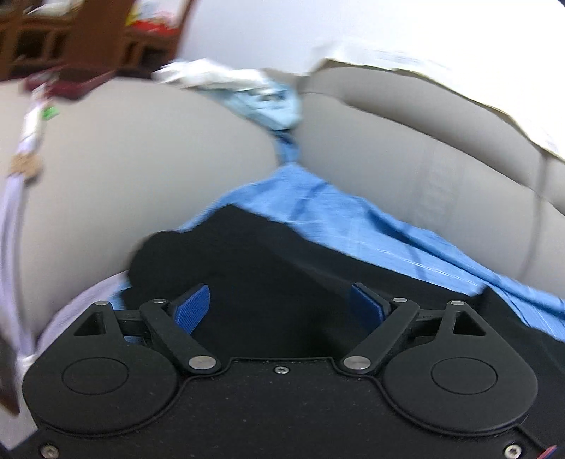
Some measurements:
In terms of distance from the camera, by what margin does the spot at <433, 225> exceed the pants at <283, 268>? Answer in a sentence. The camera's distance to the spot at <433, 225> is greater than its distance to the pants at <283, 268> by 26.3 cm.
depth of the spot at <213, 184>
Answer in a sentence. Relative to the camera, the spot at <213, 184> sits at a depth of 34.5 cm.
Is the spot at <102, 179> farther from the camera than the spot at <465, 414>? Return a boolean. True
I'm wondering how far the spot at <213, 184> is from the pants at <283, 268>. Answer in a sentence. The spot at <213, 184> lies at a distance from the pants at <283, 268> of about 18.3 cm.
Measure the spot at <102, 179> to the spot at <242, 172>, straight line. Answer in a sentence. The spot at <242, 172> lies at a distance from the spot at <102, 179> of about 23.6 cm.
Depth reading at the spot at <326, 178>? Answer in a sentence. The camera is separated from the spot at <326, 178> by 55.3 cm.
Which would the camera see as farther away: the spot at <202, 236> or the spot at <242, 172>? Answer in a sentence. Looking at the spot at <202, 236> and the spot at <242, 172>, the one further back is the spot at <242, 172>.
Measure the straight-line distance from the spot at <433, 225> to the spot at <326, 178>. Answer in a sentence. The spot at <433, 225> and the spot at <326, 178> are 24.8 cm apart.
